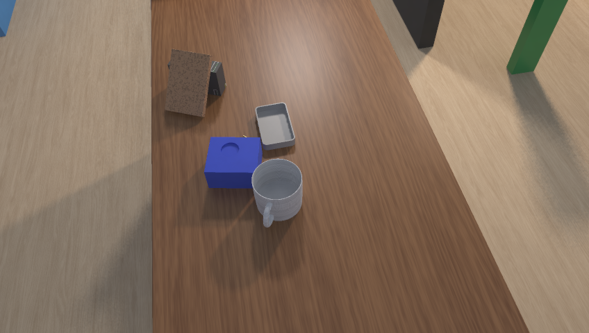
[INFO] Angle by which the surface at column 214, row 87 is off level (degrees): 90
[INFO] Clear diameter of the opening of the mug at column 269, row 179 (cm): 8.9
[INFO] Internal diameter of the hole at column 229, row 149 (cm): 3.6
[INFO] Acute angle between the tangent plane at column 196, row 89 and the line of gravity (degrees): 44
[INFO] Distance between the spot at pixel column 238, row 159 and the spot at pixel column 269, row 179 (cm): 7.1
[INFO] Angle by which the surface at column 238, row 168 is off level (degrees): 1
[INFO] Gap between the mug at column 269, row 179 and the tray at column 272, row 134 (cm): 8.5
